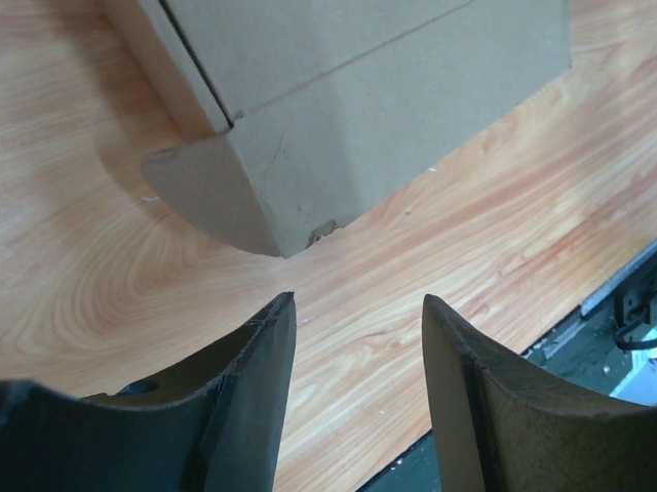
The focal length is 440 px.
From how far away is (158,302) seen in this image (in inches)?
7.13

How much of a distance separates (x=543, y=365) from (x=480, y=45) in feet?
0.849

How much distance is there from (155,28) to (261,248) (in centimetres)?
7.0

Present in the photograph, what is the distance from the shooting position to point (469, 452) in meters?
0.080

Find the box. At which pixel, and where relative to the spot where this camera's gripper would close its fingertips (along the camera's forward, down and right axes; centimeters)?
[350,113], offset (-0.1, -6.3, -0.3)

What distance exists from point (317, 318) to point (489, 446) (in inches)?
6.11

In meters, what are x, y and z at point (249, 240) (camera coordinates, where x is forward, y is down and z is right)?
(0.153, -0.002, -0.026)

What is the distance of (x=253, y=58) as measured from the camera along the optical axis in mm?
128

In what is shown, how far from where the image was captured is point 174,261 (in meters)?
0.181

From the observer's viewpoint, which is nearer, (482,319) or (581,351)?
(482,319)

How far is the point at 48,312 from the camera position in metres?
0.163

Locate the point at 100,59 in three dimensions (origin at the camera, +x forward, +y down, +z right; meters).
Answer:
(0.156, -0.063, -0.077)

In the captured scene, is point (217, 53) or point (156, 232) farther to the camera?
point (156, 232)

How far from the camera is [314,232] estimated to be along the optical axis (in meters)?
0.154

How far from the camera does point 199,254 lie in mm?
186

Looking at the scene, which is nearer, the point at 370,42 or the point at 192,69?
the point at 192,69

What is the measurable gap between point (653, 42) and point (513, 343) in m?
0.267

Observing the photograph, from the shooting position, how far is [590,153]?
316 mm
